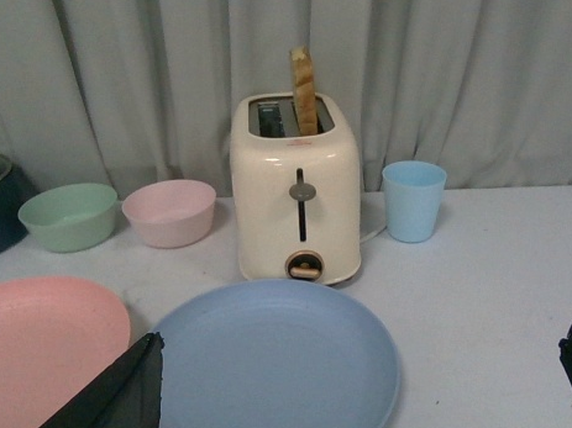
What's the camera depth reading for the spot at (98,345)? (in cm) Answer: 46.9 centimeters.
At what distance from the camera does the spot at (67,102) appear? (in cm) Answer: 64.9 centimeters.
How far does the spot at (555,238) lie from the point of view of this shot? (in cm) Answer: 61.0 centimeters.
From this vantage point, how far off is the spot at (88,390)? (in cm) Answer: 8.4 centimeters.
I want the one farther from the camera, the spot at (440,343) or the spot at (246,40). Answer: The spot at (246,40).
